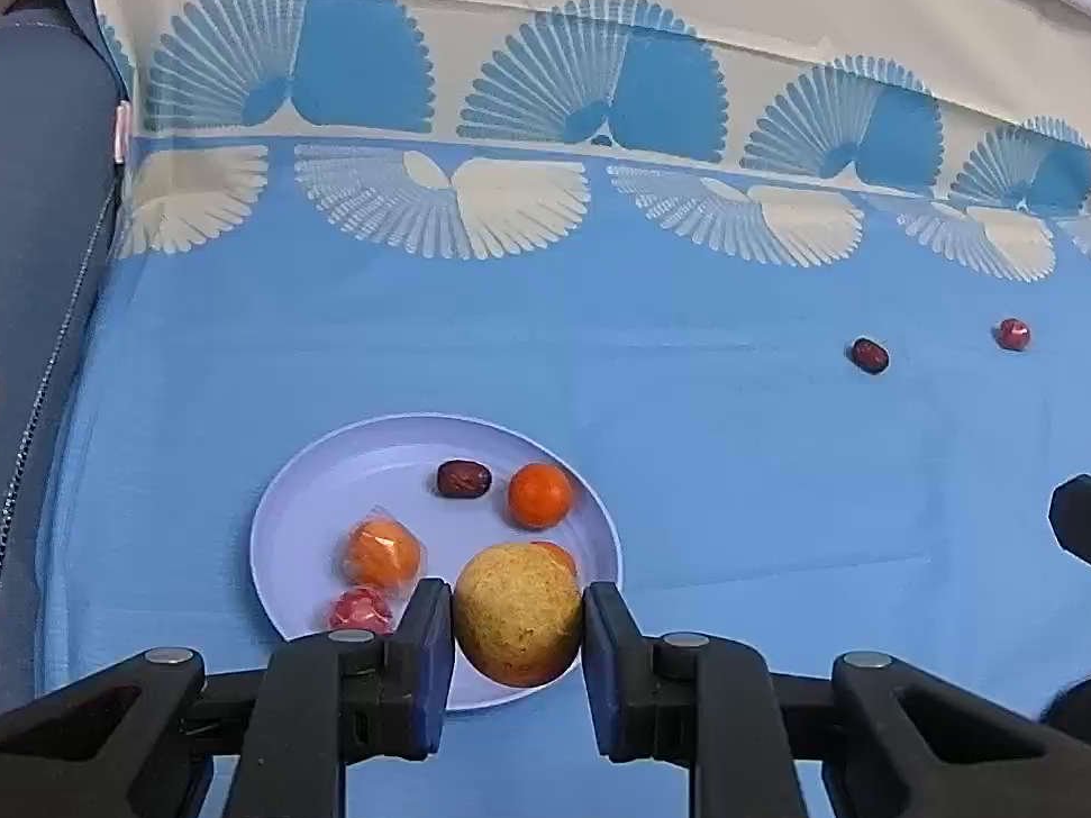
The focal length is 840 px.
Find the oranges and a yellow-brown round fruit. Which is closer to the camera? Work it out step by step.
Oranges: pixel (539, 494), depth ≈ 48.4 cm
Yellow-brown round fruit: pixel (518, 612), depth ≈ 13.5 cm
Comparison: 13.5 < 48.4
Answer: yellow-brown round fruit
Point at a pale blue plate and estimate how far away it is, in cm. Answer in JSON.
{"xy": [311, 500], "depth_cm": 47.5}
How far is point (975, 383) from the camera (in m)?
0.67
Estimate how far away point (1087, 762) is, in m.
0.06
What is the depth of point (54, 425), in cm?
47.2
